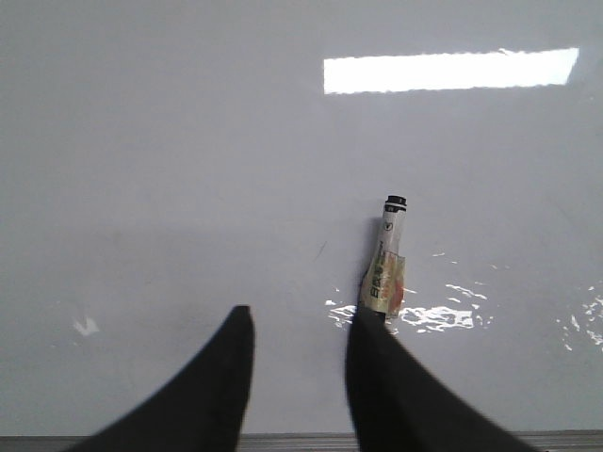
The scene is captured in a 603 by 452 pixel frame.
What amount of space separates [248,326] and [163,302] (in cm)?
25.0

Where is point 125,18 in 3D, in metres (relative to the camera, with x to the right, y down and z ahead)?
(-0.139, -0.149, 0.369)

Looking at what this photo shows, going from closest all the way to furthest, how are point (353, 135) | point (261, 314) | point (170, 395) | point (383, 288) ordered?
point (170, 395) → point (383, 288) → point (261, 314) → point (353, 135)

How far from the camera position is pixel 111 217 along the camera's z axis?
1.125 feet

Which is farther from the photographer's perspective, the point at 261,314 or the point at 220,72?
the point at 220,72

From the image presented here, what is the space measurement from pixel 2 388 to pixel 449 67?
0.40 meters

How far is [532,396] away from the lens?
330mm

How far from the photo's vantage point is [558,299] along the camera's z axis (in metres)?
0.34

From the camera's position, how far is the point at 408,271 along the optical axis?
0.34 metres

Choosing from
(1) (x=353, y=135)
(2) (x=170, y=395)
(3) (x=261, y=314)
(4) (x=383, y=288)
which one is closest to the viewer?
(2) (x=170, y=395)

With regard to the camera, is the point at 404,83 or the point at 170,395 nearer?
the point at 170,395

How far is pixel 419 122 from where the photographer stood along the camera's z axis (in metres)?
0.36

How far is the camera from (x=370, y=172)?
1.157 ft

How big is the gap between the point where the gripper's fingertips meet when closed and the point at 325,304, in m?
0.22

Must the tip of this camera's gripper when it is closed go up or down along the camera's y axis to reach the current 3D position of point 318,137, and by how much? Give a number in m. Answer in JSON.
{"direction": "up", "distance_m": 0.087}

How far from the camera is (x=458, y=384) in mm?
329

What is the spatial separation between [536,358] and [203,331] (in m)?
0.24

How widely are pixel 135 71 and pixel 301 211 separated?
16.9cm

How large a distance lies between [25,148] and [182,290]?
0.16 m

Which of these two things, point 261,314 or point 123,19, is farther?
point 123,19

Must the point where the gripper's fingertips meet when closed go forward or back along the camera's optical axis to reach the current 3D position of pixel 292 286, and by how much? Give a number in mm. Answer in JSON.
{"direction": "forward", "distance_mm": 220}

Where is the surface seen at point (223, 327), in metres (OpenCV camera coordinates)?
(-0.016, 0.025, 0.097)

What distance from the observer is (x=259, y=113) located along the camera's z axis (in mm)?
359

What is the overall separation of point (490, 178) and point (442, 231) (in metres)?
0.06

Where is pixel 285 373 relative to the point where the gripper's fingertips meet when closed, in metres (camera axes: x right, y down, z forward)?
(-0.011, 0.083, 0.210)

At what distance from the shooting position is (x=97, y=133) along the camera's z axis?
353 mm

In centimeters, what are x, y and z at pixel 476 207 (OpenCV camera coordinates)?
(13.1, 0.0, 35.0)
